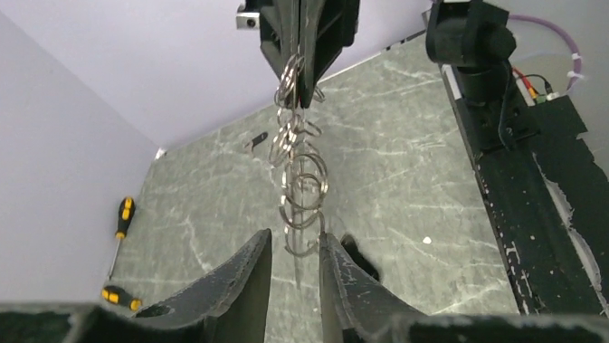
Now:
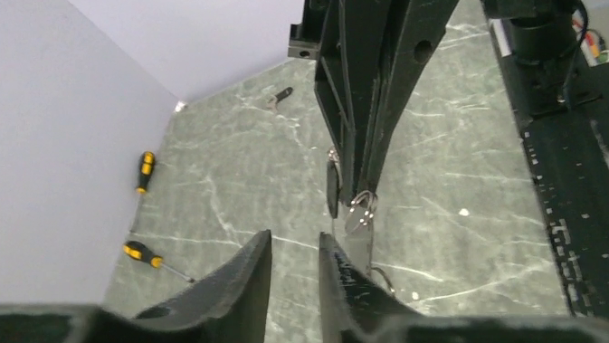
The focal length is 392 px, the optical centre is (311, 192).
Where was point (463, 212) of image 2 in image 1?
[426, 240]
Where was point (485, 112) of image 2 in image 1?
[442, 149]
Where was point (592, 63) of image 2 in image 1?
[530, 104]
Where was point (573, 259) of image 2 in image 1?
[525, 277]
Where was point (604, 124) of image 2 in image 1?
[543, 155]
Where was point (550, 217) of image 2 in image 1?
[503, 240]
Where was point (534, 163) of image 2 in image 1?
[486, 192]
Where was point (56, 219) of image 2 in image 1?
[33, 265]
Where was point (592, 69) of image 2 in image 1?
[530, 108]
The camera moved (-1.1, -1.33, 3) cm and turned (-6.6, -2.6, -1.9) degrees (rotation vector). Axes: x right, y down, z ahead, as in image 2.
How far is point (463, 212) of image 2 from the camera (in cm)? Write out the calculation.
Same point in image 1: (426, 240)
Lens distortion: small
Corrected for the turn = (426, 240) rotated by (6.6, 2.6, 1.9) degrees = (444, 199)
Disparity in x = 444 - 463 = -19 px
Pixels from centre = 444 - 311 = 133 px
Depth = (focal length * move right - pixels from centre * move ahead) / disparity = (392 * (-1.1) - 133 * 3) / (-19) = (-431.2 - 399) / (-19) = -830.2 / (-19) = 43.7 cm
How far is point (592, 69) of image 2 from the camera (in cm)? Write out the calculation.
Same point in image 1: (530, 108)
Lens distortion: small
Corrected for the turn = (530, 108) rotated by (6.6, 2.6, 1.9) degrees = (565, 64)
Disparity in x = 565 - 592 = -27 px
Pixels from centre = 565 - 311 = 254 px
Depth = (focal length * move right - pixels from centre * move ahead) / disparity = (392 * (-1.1) - 254 * 3) / (-27) = (-431.2 - 762) / (-27) = -1193.2 / (-27) = 44.2 cm
